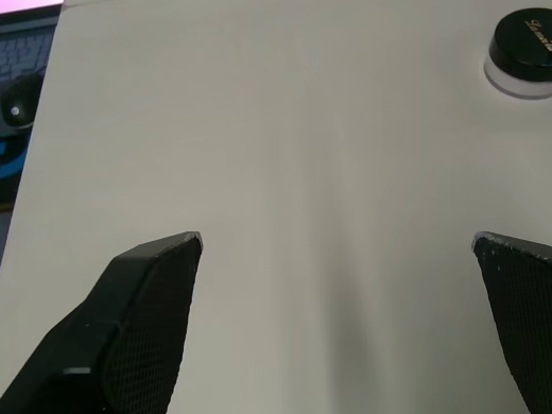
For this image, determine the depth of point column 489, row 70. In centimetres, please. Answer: 25.6 centimetres.
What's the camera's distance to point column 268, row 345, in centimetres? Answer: 20.1 centimetres.
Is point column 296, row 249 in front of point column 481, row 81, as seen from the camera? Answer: Yes.
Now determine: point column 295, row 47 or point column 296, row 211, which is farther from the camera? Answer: Point column 295, row 47.
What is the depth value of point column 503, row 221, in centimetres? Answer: 20.6 centimetres.
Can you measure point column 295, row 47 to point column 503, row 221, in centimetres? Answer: 19.2 centimetres.
